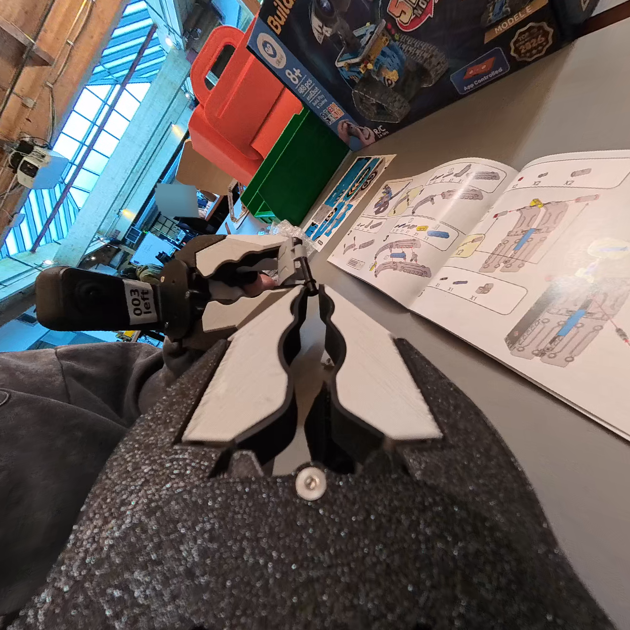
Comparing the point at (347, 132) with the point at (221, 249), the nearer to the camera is the point at (221, 249).
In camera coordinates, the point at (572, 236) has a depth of 14.0 cm.
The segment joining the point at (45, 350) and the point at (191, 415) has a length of 46.1 cm.
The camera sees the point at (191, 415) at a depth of 6.9 cm.
